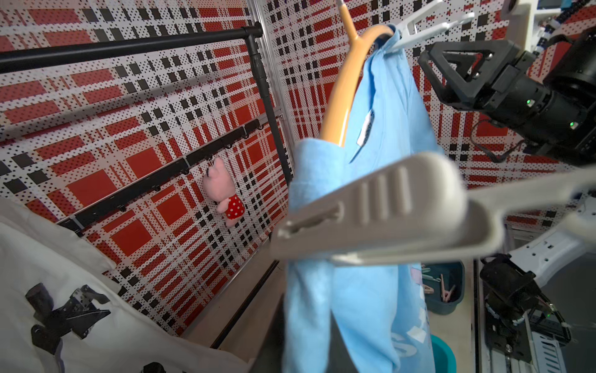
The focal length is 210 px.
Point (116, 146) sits 49.7 cm from the camera.
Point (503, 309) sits 47.1 cm from the camera.
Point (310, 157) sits 7.9 cm from the camera.
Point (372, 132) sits 14.9 cm from the camera.
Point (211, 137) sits 69.5 cm from the camera.
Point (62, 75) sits 41.6 cm from the camera.
